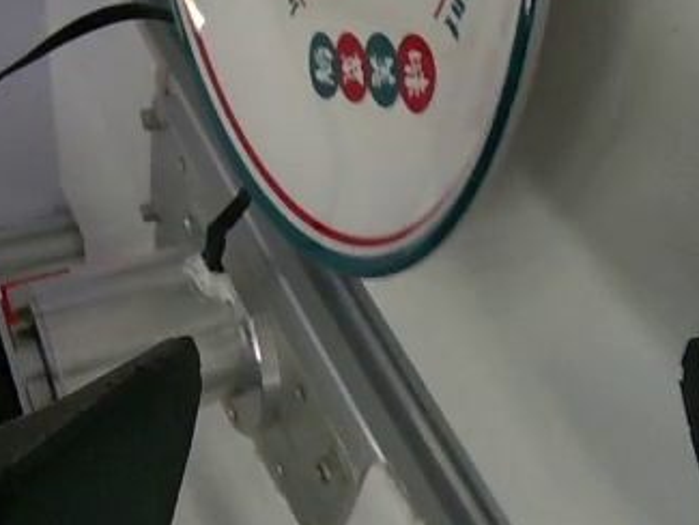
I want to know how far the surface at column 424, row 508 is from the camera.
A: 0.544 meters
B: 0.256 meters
B
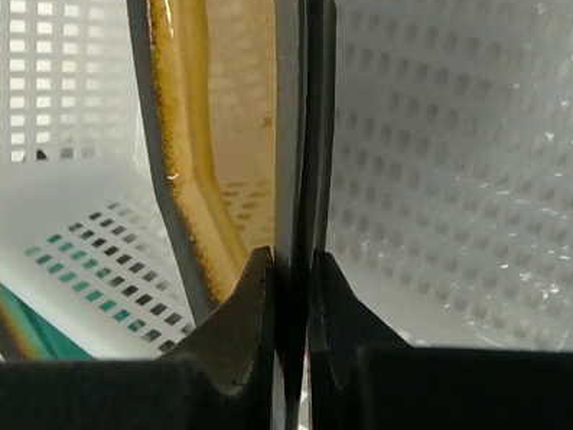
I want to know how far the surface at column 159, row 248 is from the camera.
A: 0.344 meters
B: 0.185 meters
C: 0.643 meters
A
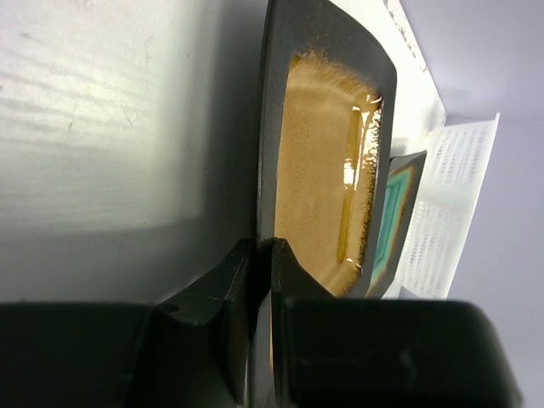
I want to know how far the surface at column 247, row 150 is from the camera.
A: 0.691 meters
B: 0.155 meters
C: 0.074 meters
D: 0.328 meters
B
